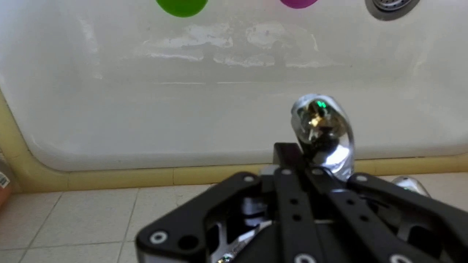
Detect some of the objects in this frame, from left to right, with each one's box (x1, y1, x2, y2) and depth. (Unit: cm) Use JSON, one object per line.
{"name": "white sink", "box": [0, 0, 468, 171], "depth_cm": 47.1}
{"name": "orange object", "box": [0, 161, 13, 208], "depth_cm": 34.9}
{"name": "chrome faucet", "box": [291, 94, 355, 181], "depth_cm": 13.6}

